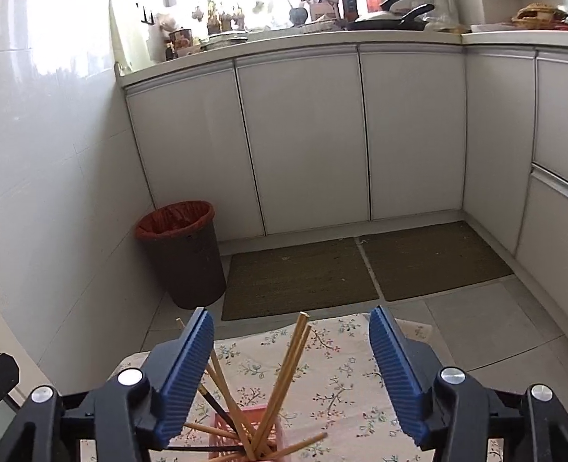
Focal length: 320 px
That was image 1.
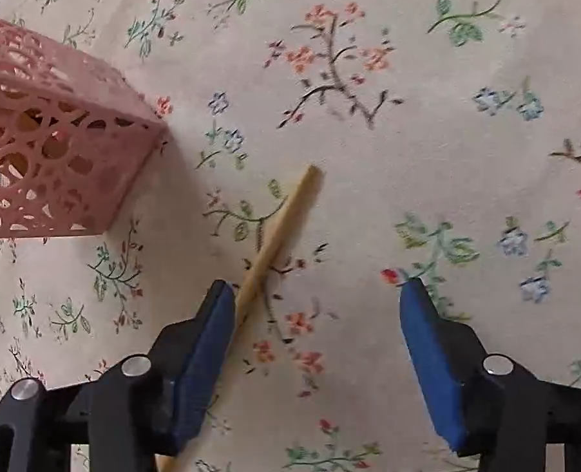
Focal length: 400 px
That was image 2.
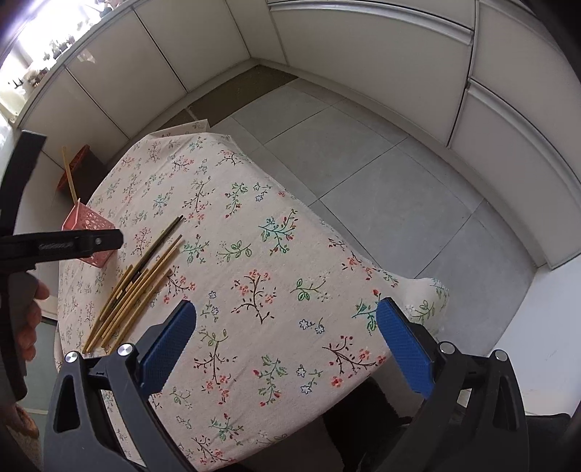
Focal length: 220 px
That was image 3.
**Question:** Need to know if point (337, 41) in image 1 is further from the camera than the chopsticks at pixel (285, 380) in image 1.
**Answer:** yep

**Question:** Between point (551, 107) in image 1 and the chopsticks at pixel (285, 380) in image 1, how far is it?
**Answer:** Just about 853 millimetres.

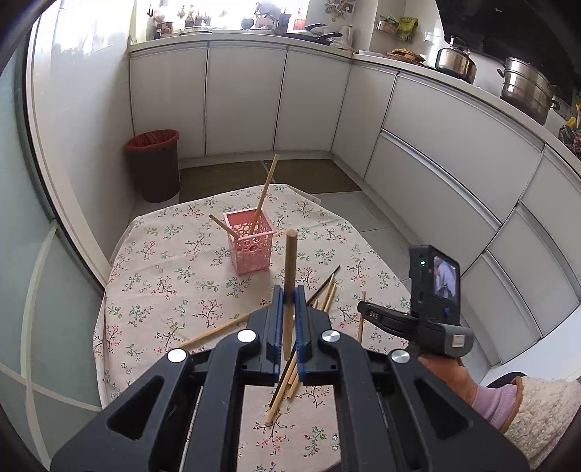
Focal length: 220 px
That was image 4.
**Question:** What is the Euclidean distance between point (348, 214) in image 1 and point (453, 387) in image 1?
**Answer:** About 1149 millimetres apart.

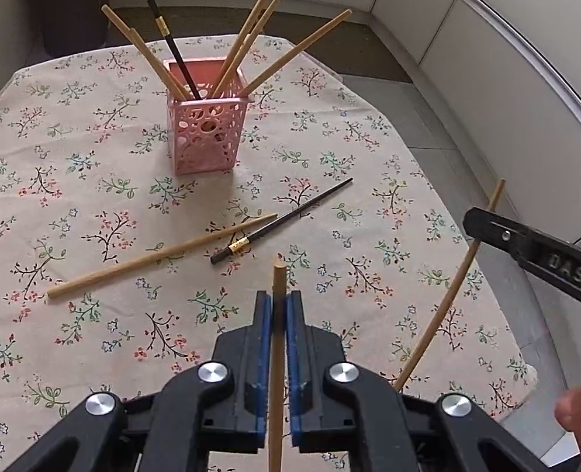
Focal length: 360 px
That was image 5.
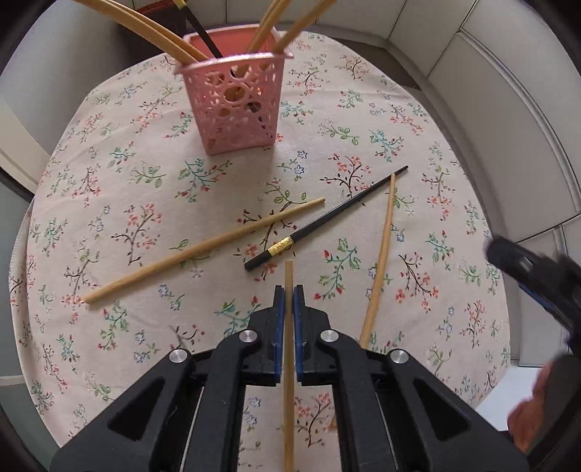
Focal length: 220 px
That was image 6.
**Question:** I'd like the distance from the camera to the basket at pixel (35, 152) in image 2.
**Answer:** Somewhere near 121 millimetres.

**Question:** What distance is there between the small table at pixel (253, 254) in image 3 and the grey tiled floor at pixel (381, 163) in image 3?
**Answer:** Around 487 millimetres, point to point.

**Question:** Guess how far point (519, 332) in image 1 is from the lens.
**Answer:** 692 millimetres from the camera.

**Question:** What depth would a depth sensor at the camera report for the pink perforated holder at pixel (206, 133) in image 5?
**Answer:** The depth is 334 millimetres.

